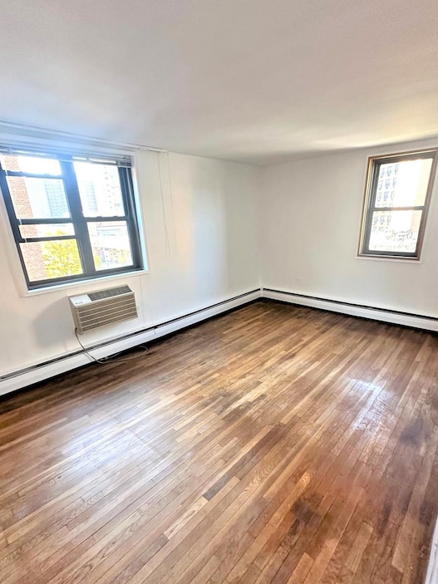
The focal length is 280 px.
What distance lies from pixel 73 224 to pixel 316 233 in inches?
136

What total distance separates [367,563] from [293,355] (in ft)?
6.71

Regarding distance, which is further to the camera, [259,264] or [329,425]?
[259,264]

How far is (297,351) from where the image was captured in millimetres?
3269

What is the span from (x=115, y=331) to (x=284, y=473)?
8.35 feet

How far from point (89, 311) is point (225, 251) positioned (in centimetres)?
240

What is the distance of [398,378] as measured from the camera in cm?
265

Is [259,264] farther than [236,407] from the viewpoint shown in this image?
Yes

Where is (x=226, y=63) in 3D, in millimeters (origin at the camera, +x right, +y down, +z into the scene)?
(46, -1182, 1546)

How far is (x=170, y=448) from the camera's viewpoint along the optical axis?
1.99 m

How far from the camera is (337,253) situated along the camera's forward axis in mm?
4335

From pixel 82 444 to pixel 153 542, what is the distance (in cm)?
99

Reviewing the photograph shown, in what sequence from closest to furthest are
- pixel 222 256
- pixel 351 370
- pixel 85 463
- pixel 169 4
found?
1. pixel 169 4
2. pixel 85 463
3. pixel 351 370
4. pixel 222 256

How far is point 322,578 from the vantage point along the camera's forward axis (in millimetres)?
1175

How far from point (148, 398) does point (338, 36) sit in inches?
109

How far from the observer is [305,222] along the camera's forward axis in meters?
4.62

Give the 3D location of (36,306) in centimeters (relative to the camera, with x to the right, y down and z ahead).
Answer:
(-181, 17, 285)

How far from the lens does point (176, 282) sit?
4.04 meters

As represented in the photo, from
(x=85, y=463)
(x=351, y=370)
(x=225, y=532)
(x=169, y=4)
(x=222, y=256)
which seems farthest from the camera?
(x=222, y=256)

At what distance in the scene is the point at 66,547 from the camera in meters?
1.40

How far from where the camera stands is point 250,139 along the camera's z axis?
3105 millimetres

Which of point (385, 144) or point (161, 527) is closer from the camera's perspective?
point (161, 527)

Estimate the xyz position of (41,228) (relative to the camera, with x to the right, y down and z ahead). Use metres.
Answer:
(-1.74, -0.60, 2.88)
